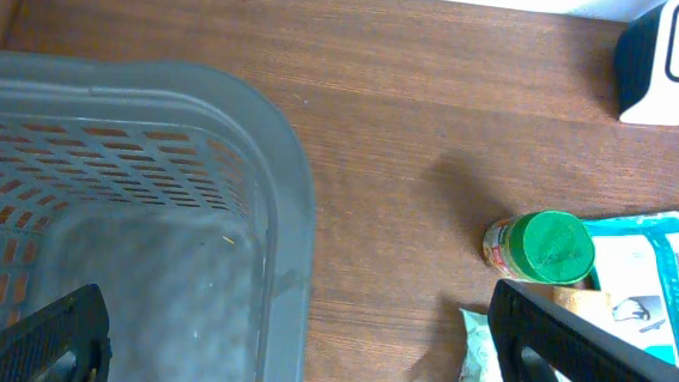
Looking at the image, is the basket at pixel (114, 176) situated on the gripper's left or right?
Easy: left.
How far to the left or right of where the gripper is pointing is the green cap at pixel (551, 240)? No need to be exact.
23 cm to the right, approximately.
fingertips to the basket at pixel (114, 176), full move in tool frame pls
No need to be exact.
You'd move 15 cm to the left, 7 cm down and 20 cm forward.
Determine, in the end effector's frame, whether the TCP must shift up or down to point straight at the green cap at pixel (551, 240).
Move the gripper down.
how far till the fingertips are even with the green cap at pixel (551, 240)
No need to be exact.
22 cm.
